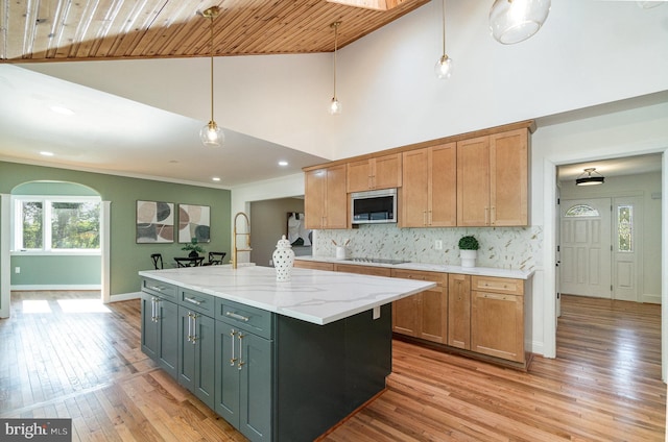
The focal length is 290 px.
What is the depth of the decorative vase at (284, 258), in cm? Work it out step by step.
Edge pixels: (285, 235), (279, 281)
True size ≈ 36.2 cm
Size in the image = √((285 - 279)² + (281 - 235)²) = 46 px
Depth = focal length · true size / size in the image = 290 · 36.2 / 46 = 228.2 cm
